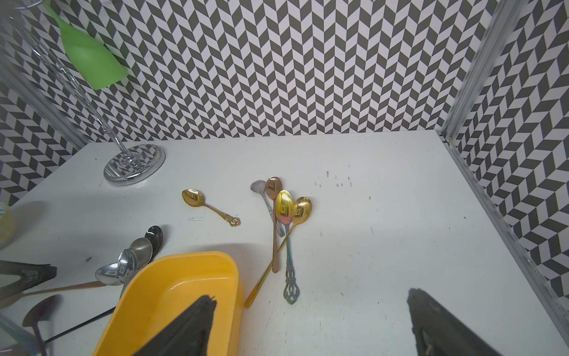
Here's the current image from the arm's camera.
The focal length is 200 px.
**Question:** Side offset from my fingertips to the box at x=172, y=292? Use a full sentence.
**Answer:** The horizontal offset in the image from the tool tip to the box at x=172, y=292 is 216 millimeters to the left.

